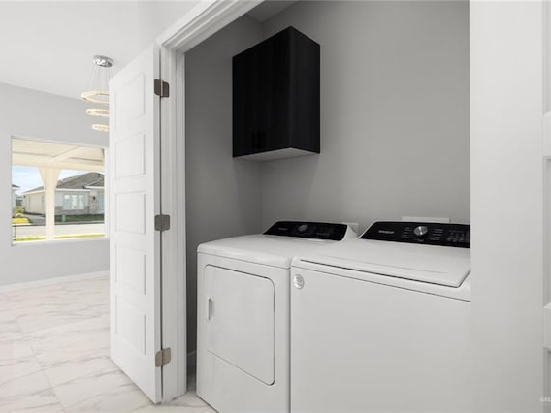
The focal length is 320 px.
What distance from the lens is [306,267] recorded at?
1.31 metres

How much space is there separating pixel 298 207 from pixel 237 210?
1.52 ft

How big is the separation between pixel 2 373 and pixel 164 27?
2459 millimetres

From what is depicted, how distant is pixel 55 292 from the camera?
411 cm

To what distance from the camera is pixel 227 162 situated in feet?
7.74

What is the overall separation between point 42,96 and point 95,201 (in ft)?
5.66

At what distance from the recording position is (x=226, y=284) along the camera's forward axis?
5.43ft

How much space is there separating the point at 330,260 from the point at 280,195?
1267mm

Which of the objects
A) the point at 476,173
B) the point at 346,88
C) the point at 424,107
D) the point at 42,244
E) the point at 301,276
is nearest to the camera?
the point at 476,173

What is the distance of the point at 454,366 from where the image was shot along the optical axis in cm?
89

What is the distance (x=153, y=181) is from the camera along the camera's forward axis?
1.80 meters

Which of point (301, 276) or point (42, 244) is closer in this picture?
point (301, 276)

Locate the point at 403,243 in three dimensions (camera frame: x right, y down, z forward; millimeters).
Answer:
(612, 179, 1525)

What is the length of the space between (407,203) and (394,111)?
20.9 inches

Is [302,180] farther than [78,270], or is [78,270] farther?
[78,270]

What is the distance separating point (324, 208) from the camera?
7.17ft

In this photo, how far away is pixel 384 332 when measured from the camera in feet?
3.42

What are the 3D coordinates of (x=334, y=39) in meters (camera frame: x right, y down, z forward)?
(0.39, -1.11, 2.12)

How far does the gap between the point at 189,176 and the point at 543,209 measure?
6.14 ft

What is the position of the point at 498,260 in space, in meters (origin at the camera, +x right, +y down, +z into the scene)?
(0.53, 0.13, 0.74)

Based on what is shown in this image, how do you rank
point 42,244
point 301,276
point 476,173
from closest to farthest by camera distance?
point 476,173 → point 301,276 → point 42,244

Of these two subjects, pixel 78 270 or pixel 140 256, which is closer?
pixel 140 256

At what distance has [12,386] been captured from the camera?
203 centimetres
